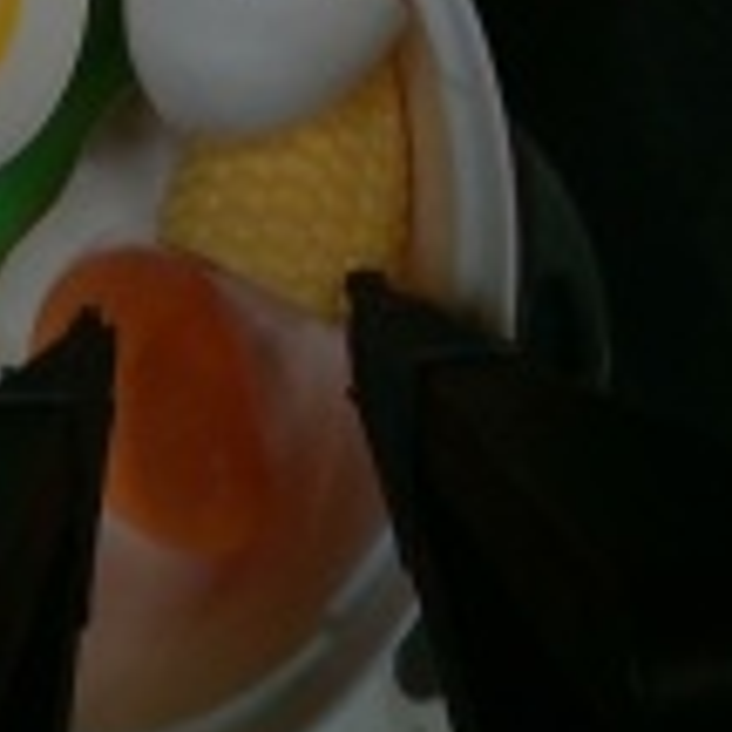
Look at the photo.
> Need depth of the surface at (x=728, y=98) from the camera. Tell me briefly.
Roughly 195 millimeters from the viewpoint.
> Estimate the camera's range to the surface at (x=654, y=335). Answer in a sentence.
The surface at (x=654, y=335) sits about 208 millimeters away.
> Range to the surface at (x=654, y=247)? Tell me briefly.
Roughly 202 millimeters.
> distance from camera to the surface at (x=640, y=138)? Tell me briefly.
Approximately 194 millimeters.
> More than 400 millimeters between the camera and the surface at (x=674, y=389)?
Nope
